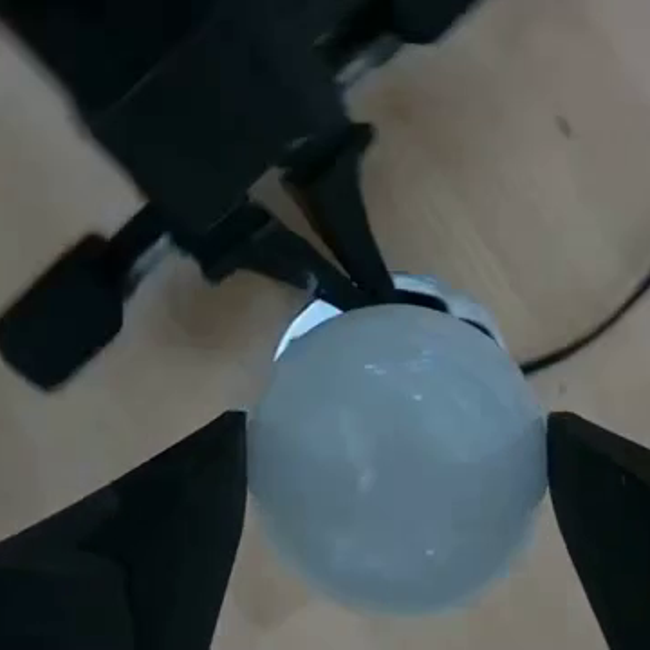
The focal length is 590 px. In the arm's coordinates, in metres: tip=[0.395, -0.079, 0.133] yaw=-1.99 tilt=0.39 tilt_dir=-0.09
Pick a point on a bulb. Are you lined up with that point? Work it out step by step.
Bulb: pixel (398, 416)
Where the gripper would land: (397, 428)
Error right in the image ≈ 0.001 m
Error up in the image ≈ 0.004 m
Image right, in the arm's axes = (cos(yaw), sin(yaw)) = (cos(-1.99), sin(-1.99)) = (-0.407, -0.913)
Image up, in the arm's axes = (-sin(yaw), cos(yaw)) = (0.913, -0.407)
Move = error right × image right + error up × image up = 0.001 × (-0.407, -0.913) + 0.004 × (0.913, -0.407) = (0.003, -0.003) m
Target = tip + move = (0.395, -0.079) + (0.003, -0.003) = (0.398, -0.082) m
Distance to move = √(0.003² + (-0.003)²) = 0.004 m
Lined up (within 0.02 m)? 0.004 < 0.02, so yes
